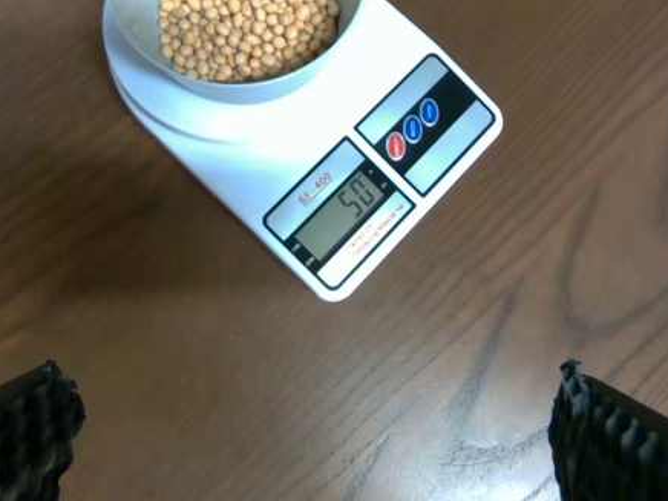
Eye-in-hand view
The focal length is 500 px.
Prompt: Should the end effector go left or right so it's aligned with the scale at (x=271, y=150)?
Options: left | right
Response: left

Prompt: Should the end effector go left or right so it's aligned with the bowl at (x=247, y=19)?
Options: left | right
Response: left

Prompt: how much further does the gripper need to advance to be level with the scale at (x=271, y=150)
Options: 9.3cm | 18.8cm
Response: 18.8cm

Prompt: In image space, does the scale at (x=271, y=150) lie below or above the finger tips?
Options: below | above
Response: above

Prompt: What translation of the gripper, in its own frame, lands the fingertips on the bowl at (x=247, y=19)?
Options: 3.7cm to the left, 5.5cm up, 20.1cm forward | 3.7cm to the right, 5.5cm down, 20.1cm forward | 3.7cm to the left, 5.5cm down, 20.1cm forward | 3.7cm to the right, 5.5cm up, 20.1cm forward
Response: 3.7cm to the left, 5.5cm up, 20.1cm forward

